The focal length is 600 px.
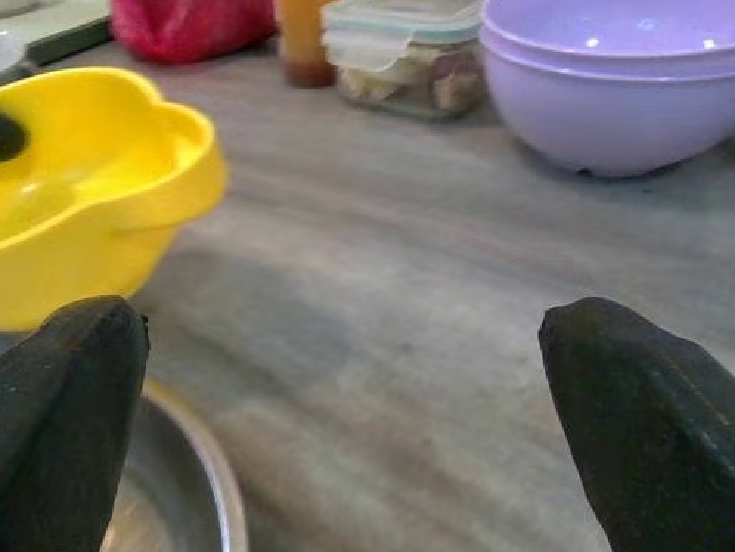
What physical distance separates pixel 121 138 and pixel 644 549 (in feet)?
0.768

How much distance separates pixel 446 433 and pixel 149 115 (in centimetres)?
16.0

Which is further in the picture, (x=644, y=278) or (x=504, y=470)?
(x=644, y=278)

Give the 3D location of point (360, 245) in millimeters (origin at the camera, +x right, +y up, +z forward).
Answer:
(-3, 13, 265)

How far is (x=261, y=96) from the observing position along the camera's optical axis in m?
0.417

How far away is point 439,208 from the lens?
0.284 metres

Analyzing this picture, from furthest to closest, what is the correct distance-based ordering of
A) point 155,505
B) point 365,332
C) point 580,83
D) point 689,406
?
point 580,83 → point 365,332 → point 155,505 → point 689,406

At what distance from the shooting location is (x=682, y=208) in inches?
10.49

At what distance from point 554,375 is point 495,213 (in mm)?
190

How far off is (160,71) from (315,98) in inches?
6.24

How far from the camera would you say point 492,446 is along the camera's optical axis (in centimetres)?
17.6

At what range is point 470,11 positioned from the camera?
34.4 cm

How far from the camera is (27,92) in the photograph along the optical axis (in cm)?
23.0

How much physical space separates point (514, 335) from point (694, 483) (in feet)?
0.495

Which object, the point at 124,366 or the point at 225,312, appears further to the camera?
the point at 225,312

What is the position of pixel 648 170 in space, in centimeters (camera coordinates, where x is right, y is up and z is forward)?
(13.1, 4.9, 28.9)

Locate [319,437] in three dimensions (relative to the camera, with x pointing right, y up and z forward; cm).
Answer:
(-1.5, -5.0, 18.3)

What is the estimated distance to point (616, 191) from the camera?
0.282m

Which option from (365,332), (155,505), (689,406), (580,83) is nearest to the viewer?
(689,406)

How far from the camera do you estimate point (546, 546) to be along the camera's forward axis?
0.495ft

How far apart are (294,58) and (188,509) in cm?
34.7

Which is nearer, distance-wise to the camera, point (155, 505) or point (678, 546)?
point (678, 546)

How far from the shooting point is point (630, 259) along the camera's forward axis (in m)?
0.243
